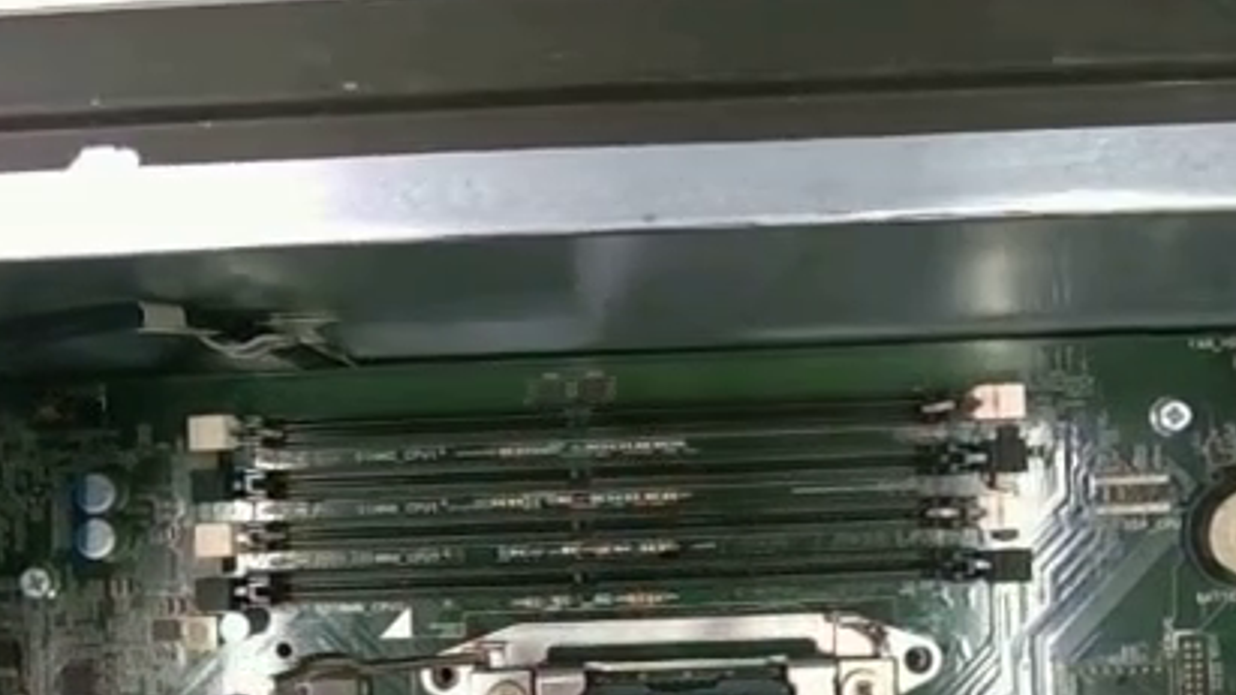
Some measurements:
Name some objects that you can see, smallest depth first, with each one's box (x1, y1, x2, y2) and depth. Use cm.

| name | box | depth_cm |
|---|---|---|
| cylindrical capacitor | [72, 517, 120, 563] | 23.4 |
| cylindrical capacitor | [72, 472, 120, 517] | 23.4 |

